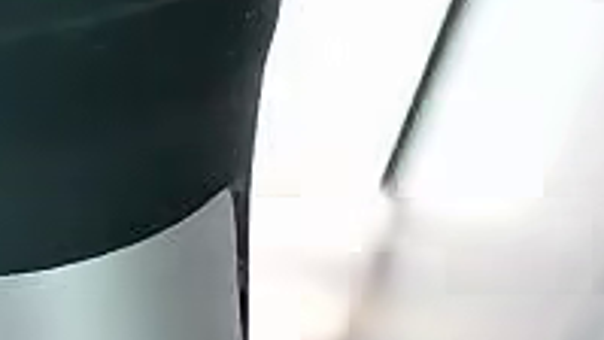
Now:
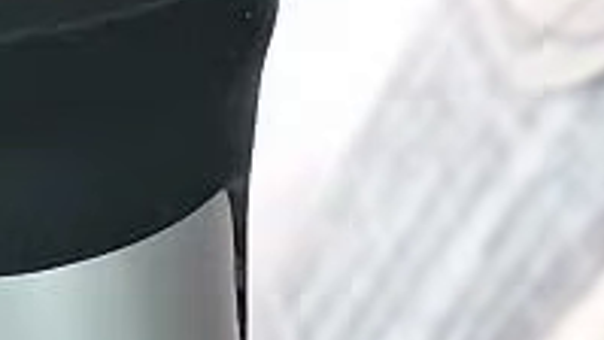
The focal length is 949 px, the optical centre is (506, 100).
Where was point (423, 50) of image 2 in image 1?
out of view
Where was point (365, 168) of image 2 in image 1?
out of view
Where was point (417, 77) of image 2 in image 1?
out of view
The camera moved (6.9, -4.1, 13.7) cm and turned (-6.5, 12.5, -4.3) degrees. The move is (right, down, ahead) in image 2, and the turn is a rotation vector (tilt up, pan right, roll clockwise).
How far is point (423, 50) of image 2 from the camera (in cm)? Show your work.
Match in image 1: out of view, so can't triangulate
Estimated depth ≈ 117.6 cm
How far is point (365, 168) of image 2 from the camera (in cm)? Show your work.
Match in image 1: out of view, so can't triangulate
Estimated depth ≈ 123.8 cm
